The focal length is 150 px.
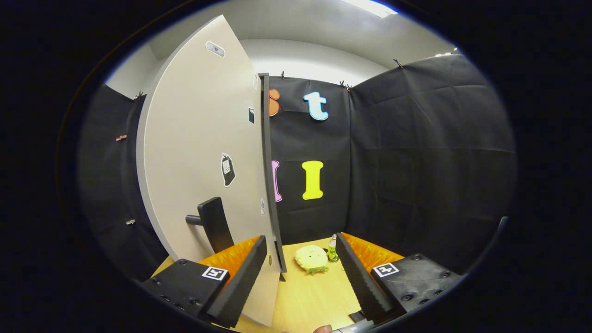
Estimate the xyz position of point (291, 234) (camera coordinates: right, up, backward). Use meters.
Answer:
(-0.061, -0.522, -1.026)

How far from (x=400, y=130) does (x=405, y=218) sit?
2.037 feet

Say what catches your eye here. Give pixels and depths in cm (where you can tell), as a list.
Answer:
- soft yellow toy (311,258): 55.3 cm
- dark handle (213,224)
- light wooden desk (310,296)
- small green bottle (332,249)
- small dark sticker (227,169)
- small oval fitting (215,48)

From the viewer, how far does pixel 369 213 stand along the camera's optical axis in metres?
0.976

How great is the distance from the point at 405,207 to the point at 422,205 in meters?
0.125

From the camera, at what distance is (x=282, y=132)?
95.0cm

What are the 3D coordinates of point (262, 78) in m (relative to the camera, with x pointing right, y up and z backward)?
(-0.124, 0.361, -0.403)

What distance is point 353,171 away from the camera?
3.649 feet

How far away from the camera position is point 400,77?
623 mm

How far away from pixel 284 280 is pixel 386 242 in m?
0.732

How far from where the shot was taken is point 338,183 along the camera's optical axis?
1106 mm

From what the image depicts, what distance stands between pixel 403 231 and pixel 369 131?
812 millimetres

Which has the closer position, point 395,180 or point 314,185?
point 395,180

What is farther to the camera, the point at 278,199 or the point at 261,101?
the point at 278,199

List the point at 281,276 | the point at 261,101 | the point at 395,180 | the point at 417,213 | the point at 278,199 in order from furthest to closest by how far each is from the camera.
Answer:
the point at 278,199 > the point at 395,180 > the point at 417,213 > the point at 281,276 > the point at 261,101

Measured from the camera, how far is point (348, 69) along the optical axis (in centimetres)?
111.3

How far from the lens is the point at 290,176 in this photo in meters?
0.993

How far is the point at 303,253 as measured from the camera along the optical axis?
60.3cm
